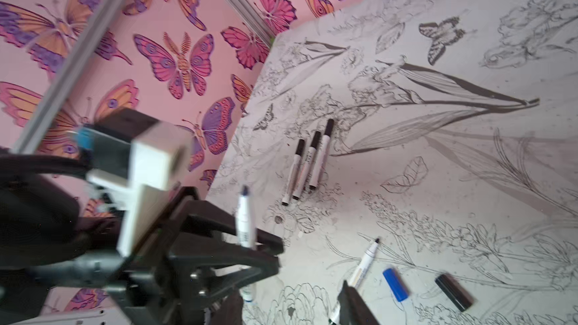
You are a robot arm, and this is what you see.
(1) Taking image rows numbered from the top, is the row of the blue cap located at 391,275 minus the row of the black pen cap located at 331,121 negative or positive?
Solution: positive
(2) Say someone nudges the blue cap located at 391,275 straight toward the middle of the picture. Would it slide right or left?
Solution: left
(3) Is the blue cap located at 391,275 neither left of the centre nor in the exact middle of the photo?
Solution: yes
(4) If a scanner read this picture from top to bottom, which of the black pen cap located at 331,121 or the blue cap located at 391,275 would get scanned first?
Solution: the black pen cap
